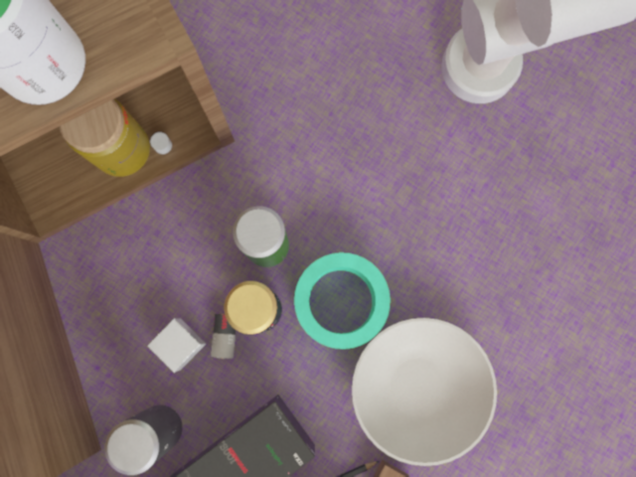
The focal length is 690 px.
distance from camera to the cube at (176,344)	783 millimeters
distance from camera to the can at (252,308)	697 millimeters
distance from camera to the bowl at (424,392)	816 millimeters
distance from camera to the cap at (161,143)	818 millimeters
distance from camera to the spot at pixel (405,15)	877 millimeters
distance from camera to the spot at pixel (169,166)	834 millimeters
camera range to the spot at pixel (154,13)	569 millimeters
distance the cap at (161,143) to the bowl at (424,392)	426 millimeters
